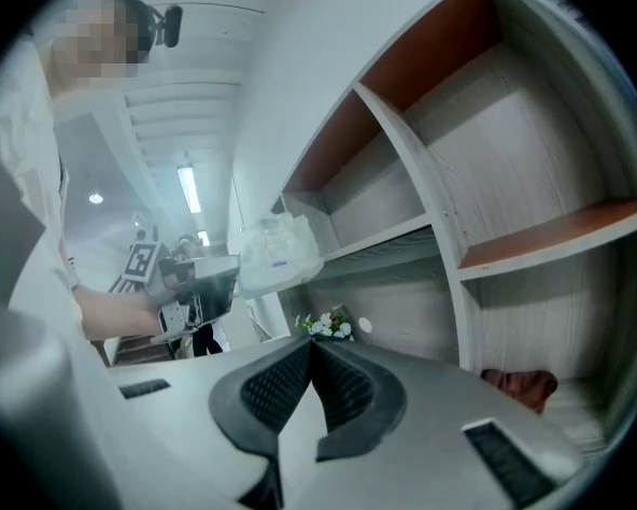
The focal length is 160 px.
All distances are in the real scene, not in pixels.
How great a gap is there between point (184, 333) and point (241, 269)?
0.411 ft

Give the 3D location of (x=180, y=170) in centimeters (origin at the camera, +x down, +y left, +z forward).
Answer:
(-101.9, 165.0, 144.6)

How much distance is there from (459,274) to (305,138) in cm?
59.3

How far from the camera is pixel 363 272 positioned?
420 mm

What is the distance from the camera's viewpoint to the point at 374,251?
1.200 ft

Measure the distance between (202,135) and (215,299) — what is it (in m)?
2.240

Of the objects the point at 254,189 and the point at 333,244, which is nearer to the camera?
the point at 333,244

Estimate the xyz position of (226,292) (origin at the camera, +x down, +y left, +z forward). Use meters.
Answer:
(0.063, 0.155, 0.248)

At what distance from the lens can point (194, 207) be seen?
218.1 centimetres

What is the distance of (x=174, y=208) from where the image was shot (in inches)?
89.59

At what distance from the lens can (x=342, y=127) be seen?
250 mm

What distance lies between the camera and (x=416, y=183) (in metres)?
0.155

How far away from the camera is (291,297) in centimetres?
68.6

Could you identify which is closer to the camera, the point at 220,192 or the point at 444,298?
the point at 444,298

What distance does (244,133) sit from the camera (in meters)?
1.074

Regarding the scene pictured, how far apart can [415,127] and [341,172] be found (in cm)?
21.2

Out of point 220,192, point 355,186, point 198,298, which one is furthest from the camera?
point 220,192
